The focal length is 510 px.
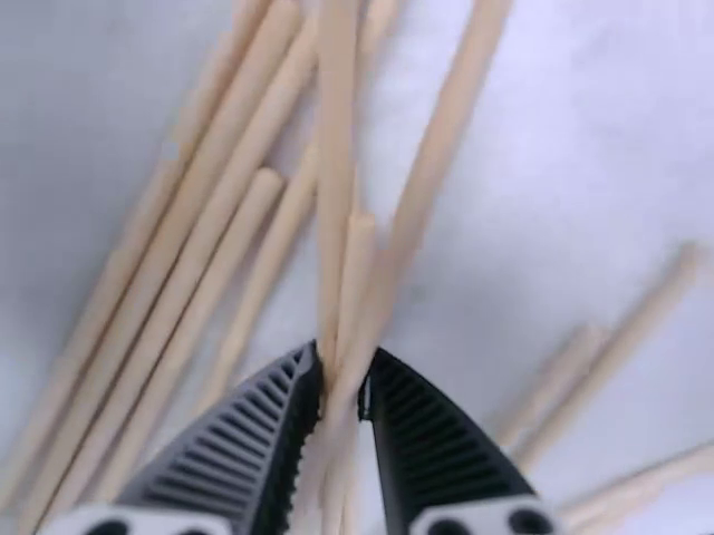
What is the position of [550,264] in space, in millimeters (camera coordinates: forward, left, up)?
(141, -57, -1)

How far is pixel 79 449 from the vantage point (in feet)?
0.482

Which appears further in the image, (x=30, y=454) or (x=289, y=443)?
(x=30, y=454)

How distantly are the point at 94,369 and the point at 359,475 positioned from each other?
3.39 inches

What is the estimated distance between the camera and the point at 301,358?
134mm

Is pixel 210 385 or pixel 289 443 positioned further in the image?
pixel 210 385

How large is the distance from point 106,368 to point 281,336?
48 mm

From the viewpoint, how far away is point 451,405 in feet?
0.380

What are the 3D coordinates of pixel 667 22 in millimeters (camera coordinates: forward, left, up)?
(115, -73, 54)

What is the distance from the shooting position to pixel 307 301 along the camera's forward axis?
5.75 inches

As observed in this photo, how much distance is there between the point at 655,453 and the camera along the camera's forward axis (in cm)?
17.8

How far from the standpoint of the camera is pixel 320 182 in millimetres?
129

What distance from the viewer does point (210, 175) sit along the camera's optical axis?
0.416 feet

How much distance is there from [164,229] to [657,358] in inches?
5.85

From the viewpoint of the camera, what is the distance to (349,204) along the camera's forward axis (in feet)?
0.435

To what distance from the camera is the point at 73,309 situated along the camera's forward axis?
0.135 m

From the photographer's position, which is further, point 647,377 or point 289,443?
point 647,377

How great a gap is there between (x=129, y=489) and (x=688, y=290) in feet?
0.492

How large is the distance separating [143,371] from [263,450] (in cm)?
5.4

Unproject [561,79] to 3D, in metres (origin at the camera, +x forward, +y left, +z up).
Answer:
(0.120, -0.051, 0.043)

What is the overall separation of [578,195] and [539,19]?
0.045 meters
